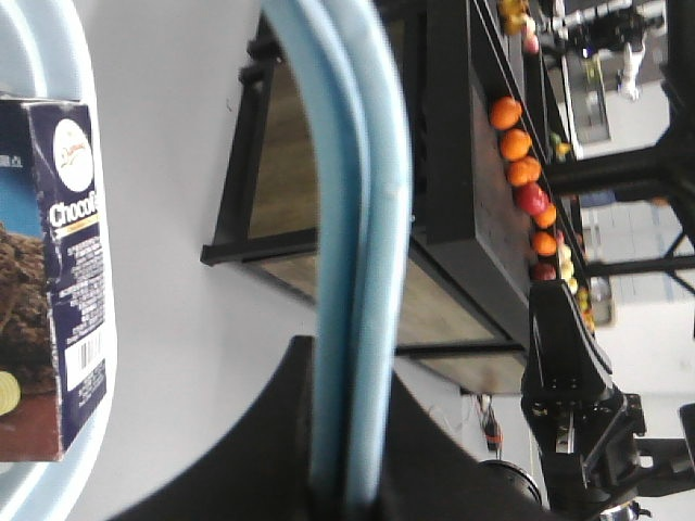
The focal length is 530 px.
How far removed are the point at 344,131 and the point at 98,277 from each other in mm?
162

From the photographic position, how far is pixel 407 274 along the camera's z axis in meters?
1.410

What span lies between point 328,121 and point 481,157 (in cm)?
145.5

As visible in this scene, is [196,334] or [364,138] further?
[196,334]

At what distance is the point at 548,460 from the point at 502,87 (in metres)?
1.449

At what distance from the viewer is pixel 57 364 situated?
0.177 m

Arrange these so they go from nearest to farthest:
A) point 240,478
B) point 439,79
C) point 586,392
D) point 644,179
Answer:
point 240,478 → point 586,392 → point 439,79 → point 644,179

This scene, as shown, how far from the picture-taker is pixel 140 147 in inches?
51.62

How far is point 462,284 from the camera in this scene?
1311 mm

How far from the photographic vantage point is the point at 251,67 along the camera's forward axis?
1.747 metres

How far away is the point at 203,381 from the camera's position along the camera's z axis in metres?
1.378

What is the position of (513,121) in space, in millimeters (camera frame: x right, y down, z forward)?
(550, -359, 1658)

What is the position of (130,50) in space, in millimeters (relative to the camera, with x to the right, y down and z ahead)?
(-500, -461, 1330)

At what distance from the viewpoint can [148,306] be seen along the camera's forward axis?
126.1 centimetres

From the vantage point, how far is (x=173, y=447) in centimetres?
126.8

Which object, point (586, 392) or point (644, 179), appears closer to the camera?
point (586, 392)

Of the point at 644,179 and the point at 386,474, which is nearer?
the point at 386,474

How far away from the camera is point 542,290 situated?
35.8cm

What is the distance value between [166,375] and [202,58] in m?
0.891

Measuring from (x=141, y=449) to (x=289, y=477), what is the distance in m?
1.282

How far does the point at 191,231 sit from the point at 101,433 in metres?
1.232

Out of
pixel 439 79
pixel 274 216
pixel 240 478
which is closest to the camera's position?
pixel 240 478

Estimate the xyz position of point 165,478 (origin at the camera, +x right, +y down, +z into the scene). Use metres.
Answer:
(-0.386, 0.552, 1.238)
